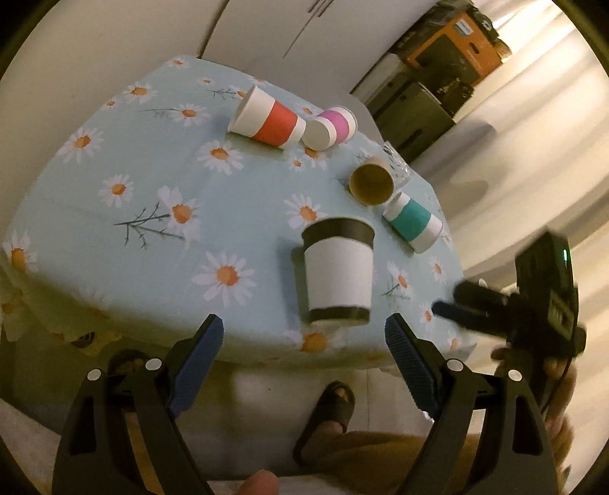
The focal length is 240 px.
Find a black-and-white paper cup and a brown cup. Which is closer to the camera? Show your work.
Black-and-white paper cup: pixel (338, 272), depth ~ 19.5 cm
Brown cup: pixel (371, 182), depth ~ 34.5 cm
Compare the depths: 19.5 < 34.5
Closer: black-and-white paper cup
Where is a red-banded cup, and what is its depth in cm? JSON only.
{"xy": [268, 118], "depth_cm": 25.3}
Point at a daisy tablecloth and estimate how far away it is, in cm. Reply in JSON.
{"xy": [133, 182], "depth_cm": 17.7}
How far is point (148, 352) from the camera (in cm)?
41.8
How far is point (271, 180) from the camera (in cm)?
27.7
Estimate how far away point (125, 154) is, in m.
0.181
